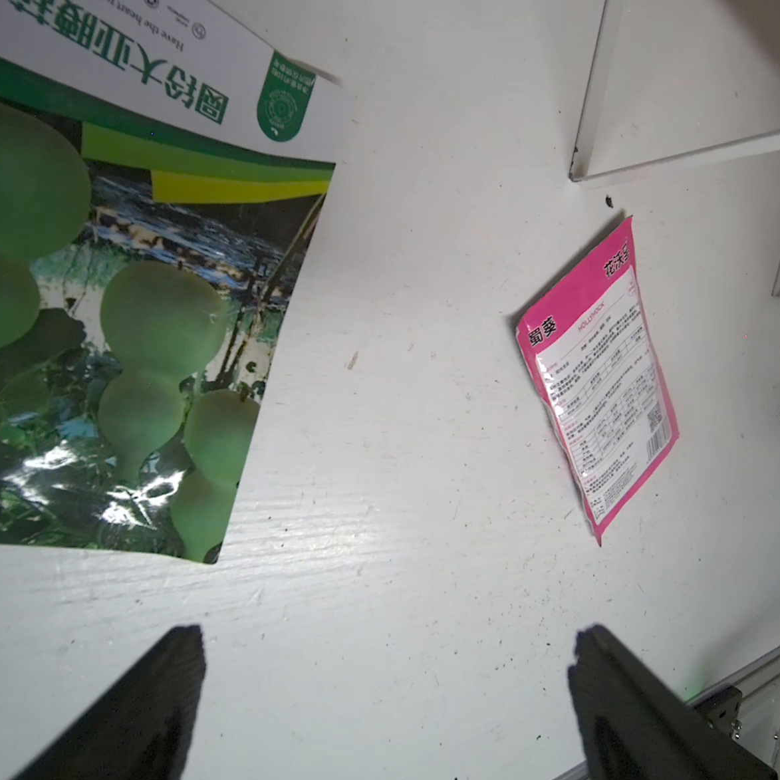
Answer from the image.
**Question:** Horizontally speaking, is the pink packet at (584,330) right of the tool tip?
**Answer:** yep

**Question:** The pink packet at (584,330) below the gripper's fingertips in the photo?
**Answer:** nope

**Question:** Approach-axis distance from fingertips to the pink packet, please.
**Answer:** approximately 19.0 cm

